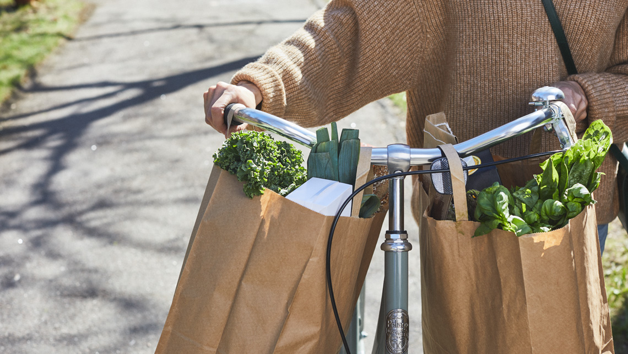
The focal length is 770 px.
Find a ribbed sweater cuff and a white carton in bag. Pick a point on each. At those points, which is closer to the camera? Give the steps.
Ribbed sweater cuff: at (597, 97), depth ≈ 143.7 cm
White carton in bag: at (323, 196), depth ≈ 115.1 cm
Comparison: 115.1 < 143.7
Closer to the camera: white carton in bag
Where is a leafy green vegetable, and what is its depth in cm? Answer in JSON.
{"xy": [547, 189], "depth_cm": 119.5}
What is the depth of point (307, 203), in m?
1.144
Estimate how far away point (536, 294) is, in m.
1.158
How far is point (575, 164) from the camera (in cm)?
119.0
